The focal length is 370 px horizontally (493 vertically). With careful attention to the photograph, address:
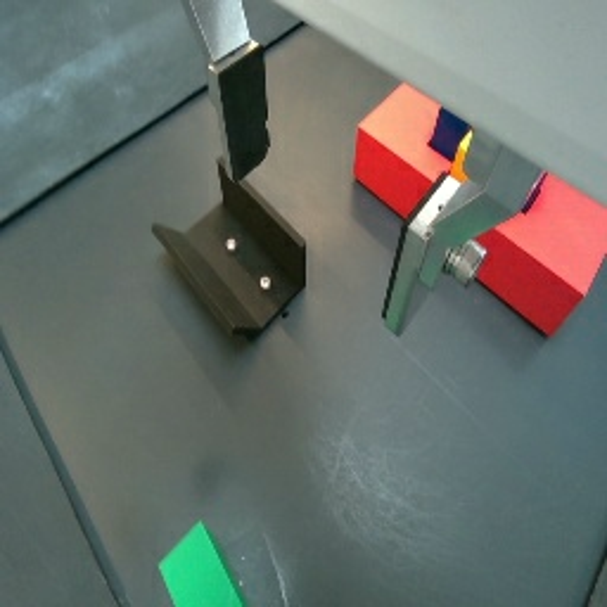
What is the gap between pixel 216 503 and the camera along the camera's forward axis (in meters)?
0.28

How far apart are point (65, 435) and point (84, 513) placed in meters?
0.05

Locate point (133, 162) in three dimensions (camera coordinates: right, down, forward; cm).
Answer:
(-19.4, -12.6, 43.8)

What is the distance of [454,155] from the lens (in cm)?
35.2

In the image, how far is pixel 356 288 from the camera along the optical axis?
1.180ft

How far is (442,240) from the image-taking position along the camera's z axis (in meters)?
0.11

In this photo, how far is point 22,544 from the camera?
9.27 inches

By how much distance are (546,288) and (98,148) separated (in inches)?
18.94

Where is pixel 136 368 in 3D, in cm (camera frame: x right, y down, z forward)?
(-14.1, 4.3, 32.5)

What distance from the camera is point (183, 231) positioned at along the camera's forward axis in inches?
15.43

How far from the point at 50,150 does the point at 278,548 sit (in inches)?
15.74

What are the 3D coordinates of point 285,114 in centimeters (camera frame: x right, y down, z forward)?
(-1.4, -18.2, 47.4)

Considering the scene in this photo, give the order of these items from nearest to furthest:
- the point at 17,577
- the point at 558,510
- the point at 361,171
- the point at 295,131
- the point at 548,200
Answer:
the point at 17,577 → the point at 558,510 → the point at 548,200 → the point at 361,171 → the point at 295,131

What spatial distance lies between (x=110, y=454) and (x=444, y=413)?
0.894 ft

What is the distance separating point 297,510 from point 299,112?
0.36m

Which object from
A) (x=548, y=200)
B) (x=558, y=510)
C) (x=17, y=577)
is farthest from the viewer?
(x=548, y=200)

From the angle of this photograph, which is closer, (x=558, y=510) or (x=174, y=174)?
(x=558, y=510)

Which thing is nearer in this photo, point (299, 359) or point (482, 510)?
point (482, 510)

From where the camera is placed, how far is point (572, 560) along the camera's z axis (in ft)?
0.85

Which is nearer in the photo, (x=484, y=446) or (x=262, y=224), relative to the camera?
(x=484, y=446)

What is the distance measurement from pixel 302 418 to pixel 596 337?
27.4cm

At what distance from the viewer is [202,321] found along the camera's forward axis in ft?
1.13

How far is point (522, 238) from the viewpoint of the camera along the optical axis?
0.31m
